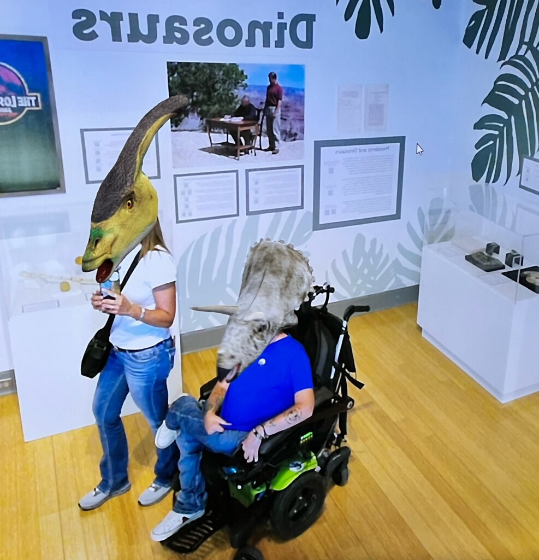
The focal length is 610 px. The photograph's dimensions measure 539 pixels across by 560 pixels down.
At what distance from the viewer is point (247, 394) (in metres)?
2.06

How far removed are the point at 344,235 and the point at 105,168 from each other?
61.7 inches

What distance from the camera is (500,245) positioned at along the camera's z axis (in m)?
3.29

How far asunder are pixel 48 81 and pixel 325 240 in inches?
72.5

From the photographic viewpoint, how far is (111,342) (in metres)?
2.21

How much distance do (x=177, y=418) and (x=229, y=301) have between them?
5.32ft

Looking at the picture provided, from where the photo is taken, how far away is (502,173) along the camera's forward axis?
3.65 meters

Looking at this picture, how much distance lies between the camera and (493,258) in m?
3.37

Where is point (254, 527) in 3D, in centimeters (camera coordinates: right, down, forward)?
(-6, 91, 224)

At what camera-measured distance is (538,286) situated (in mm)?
3100

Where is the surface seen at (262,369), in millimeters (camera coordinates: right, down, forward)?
(-24, 299, 2031)

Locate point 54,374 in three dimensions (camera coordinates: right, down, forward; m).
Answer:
(-0.99, 0.44, 2.82)

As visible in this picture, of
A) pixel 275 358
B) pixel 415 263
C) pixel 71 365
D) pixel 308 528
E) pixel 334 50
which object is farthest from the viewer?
pixel 415 263

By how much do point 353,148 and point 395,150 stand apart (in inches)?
12.2

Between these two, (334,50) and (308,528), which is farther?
(334,50)

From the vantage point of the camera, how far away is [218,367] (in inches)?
73.5

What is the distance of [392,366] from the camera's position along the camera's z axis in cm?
355

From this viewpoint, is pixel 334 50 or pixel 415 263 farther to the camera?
pixel 415 263

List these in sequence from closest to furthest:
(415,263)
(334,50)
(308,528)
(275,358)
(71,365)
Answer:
(275,358) < (308,528) < (71,365) < (334,50) < (415,263)

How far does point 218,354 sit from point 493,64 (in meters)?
2.71

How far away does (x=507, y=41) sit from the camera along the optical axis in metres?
3.47

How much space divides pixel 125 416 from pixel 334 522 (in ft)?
3.97

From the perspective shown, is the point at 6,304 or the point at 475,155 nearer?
the point at 6,304
